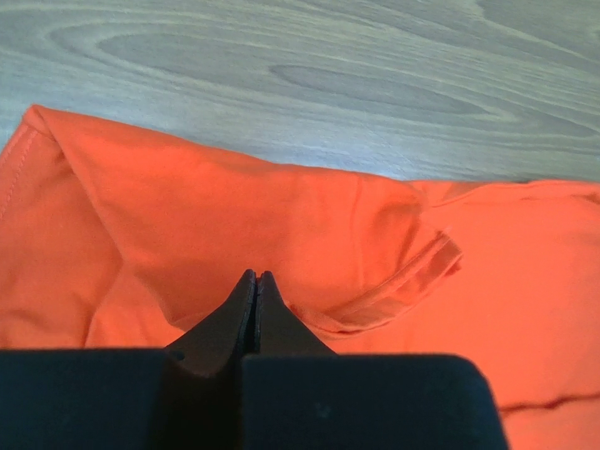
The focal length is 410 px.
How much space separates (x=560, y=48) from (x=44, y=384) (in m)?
0.38

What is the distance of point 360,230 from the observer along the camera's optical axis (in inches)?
10.52

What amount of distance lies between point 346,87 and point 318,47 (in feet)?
0.10

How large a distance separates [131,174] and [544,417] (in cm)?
36.2

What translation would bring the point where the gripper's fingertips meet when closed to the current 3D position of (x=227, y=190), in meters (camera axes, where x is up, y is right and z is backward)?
(0.041, -0.028, -0.087)

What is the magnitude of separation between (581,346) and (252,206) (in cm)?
30.0

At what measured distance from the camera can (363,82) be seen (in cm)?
26.3

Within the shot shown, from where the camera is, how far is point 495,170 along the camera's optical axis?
0.988ft

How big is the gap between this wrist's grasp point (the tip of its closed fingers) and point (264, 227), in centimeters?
10.0

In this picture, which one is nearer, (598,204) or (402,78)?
(402,78)

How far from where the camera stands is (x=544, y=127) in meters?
0.31

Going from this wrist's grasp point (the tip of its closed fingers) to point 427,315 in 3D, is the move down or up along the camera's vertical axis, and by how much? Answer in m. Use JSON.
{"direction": "down", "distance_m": 0.044}

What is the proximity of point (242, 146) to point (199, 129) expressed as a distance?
27 mm

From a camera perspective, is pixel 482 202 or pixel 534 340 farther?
pixel 534 340

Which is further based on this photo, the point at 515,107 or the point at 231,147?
the point at 515,107

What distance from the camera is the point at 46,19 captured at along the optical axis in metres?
0.20

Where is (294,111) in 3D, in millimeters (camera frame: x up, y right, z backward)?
(70, -4, -250)

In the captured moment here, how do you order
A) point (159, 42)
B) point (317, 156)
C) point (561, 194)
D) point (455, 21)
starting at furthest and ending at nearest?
point (561, 194) → point (455, 21) → point (317, 156) → point (159, 42)

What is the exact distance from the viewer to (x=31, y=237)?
205mm

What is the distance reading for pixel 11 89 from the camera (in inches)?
7.89

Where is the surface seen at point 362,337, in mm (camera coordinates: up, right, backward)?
(-76, 42, -276)

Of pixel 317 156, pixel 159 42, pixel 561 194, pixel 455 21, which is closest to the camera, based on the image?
pixel 159 42

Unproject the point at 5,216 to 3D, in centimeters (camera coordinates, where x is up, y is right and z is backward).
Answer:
(0.5, -15.3, -20.1)

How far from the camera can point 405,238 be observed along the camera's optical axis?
28.2 cm

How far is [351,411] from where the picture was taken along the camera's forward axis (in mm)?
30

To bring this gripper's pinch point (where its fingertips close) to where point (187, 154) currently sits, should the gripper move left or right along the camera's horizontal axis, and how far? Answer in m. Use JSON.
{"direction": "left", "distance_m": 0.049}

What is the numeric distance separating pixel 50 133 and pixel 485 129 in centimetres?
27.8
